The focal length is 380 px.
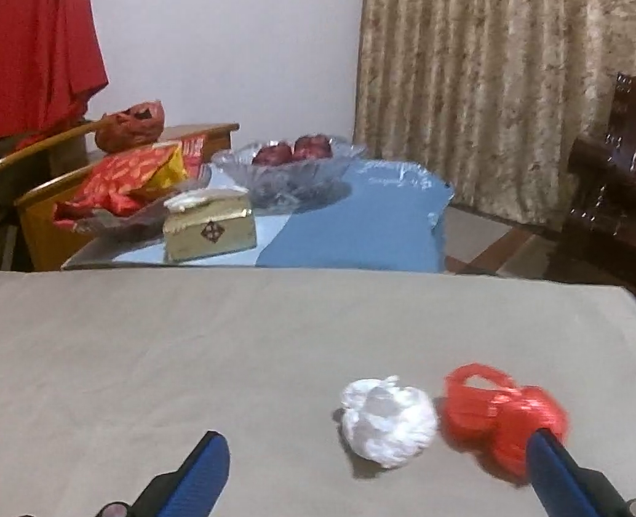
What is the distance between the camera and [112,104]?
1285 mm

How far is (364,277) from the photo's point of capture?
15.79 inches

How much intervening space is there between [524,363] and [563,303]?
0.13 m

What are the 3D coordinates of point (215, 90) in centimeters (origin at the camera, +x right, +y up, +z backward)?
(-50.6, 81.2, -163.7)

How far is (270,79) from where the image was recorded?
1.84 metres

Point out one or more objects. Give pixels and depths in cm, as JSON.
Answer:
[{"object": "worktop", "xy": [132, 349], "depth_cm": 31.8}, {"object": "red bag", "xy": [501, 414], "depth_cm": 18.3}, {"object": "white wad", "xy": [389, 421], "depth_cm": 18.8}]

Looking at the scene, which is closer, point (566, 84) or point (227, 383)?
point (227, 383)

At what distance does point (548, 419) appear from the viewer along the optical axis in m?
0.17

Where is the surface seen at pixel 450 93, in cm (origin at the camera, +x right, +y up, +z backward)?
(70.2, 96.5, -191.1)

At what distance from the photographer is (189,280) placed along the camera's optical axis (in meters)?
0.42

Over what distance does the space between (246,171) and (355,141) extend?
80.16 inches

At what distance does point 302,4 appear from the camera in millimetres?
1774

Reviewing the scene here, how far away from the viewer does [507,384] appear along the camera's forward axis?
0.19 meters

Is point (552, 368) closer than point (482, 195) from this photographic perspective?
Yes

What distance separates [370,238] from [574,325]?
0.922 ft

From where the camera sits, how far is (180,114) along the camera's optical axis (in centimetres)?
154.7

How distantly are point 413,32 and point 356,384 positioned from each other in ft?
7.49

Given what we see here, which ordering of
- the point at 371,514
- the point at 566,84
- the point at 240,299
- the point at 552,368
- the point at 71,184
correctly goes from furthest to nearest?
the point at 566,84
the point at 71,184
the point at 240,299
the point at 552,368
the point at 371,514
